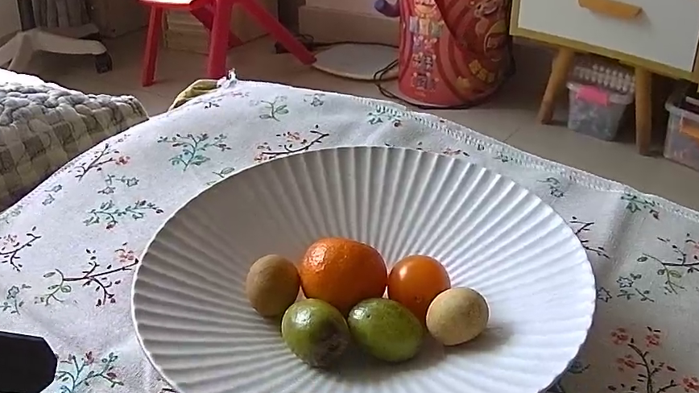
Operator: From this photo, how wide is the green fruit at pixel 387,330 (m)? Tell me briefly.
Robot: Something like 0.032 metres.
Operator: the depth at the white ribbed plate at pixel 499,239 (m)? Tell me briefly.
Robot: Estimated at 0.308 metres.
Operator: Taking depth into account, what's the distance between the green fruit at pixel 387,330 and the orange at pixel 343,272 (m)? Tell me briefly.
Robot: Approximately 0.034 metres.
Operator: What is the distance between the camera and the green fruit at pixel 387,330 (m)? Tell me briefly.
Robot: Roughly 0.250 metres.
